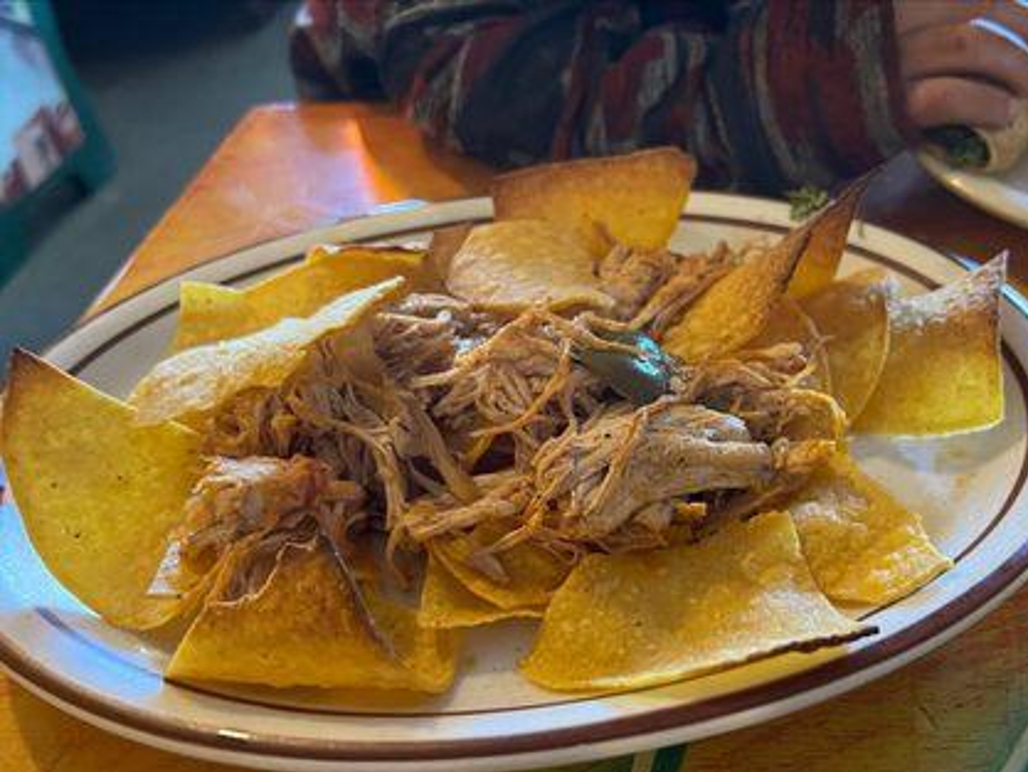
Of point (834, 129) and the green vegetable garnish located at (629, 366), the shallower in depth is the green vegetable garnish located at (629, 366).
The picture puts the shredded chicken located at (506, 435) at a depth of 22.4 in.
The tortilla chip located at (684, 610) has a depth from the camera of 20.2 in.
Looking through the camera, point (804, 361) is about 23.1 in away.
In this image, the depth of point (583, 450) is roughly 21.4 in.
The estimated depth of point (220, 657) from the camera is 19.4 in.
